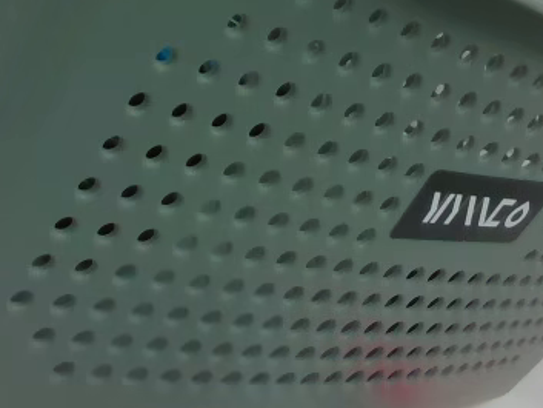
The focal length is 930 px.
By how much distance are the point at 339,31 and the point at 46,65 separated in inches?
2.30

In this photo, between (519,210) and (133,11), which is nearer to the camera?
(133,11)

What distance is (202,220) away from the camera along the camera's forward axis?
199 mm

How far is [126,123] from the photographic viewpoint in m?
0.170

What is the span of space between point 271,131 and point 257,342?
70 millimetres

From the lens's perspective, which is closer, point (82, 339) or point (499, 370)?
point (82, 339)

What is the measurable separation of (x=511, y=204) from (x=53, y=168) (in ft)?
0.458

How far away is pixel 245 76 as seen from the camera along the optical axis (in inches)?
6.97

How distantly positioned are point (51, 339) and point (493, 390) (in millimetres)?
226

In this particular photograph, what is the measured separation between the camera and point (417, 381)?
1.031 ft

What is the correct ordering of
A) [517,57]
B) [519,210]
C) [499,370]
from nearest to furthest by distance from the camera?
[517,57] < [519,210] < [499,370]

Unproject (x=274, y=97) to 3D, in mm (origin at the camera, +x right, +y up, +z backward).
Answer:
(1, 21, -185)

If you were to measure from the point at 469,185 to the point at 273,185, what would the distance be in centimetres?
6.3

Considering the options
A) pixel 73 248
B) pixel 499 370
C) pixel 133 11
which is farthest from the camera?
pixel 499 370

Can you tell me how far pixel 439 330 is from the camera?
295 mm

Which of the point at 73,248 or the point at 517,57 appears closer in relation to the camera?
the point at 73,248

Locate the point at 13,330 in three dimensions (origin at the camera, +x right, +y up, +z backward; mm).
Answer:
(-54, -26, -193)

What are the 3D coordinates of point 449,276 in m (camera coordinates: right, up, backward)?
(0.050, -0.020, -0.273)

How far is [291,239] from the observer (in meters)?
0.219

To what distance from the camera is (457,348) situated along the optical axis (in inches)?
12.34

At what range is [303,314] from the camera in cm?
24.3

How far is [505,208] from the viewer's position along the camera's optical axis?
0.262 meters
